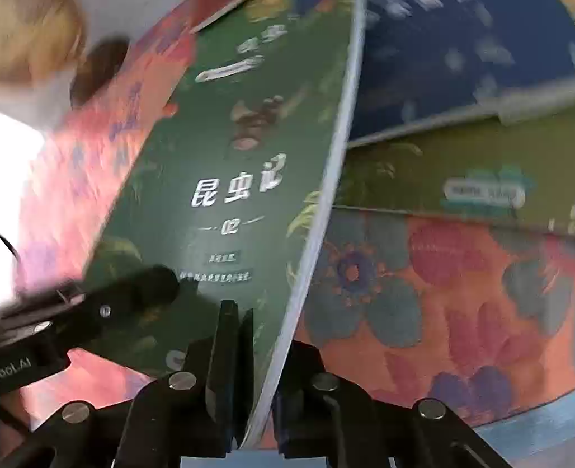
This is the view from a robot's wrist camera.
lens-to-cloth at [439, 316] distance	5.6 inches
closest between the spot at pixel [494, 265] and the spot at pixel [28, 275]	the spot at pixel [494, 265]
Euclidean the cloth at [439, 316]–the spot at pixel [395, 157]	3.2 inches
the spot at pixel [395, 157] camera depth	6.6 inches
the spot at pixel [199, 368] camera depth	3.4 inches
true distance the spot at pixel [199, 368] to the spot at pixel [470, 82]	6.2 inches
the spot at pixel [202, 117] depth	8.1 inches
